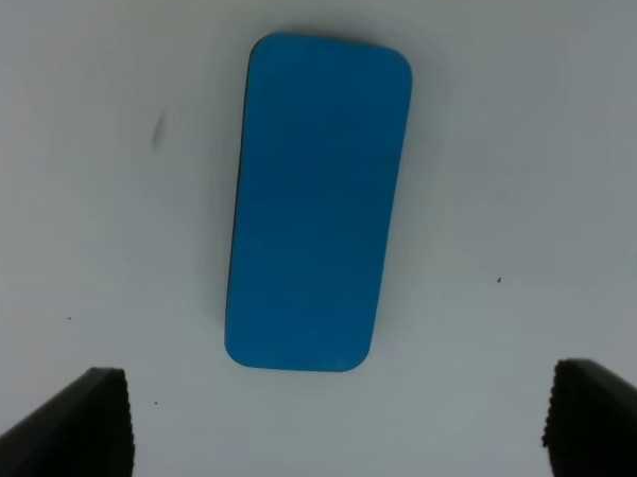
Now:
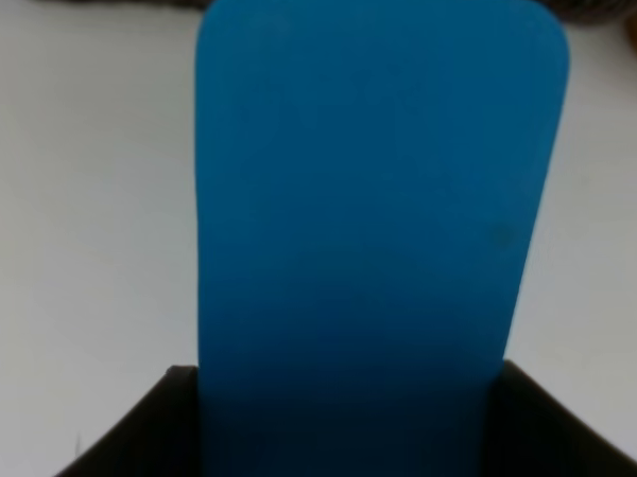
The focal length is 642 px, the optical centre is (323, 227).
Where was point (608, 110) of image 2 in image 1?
out of view
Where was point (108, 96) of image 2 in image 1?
out of view
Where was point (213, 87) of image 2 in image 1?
moved
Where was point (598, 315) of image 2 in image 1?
out of view
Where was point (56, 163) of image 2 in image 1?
out of view
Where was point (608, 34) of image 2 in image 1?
out of view
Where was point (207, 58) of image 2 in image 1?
moved
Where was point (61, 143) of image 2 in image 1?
out of view
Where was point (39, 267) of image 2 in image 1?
out of view
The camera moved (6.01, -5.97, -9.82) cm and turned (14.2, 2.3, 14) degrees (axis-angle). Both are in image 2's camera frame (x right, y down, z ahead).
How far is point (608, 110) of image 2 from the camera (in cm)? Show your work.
Same point in image 1: out of view, so can't triangulate
Depth ≈ 34.7 cm
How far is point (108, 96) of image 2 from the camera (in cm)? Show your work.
Same point in image 1: out of view, so can't triangulate
Depth ≈ 29.5 cm
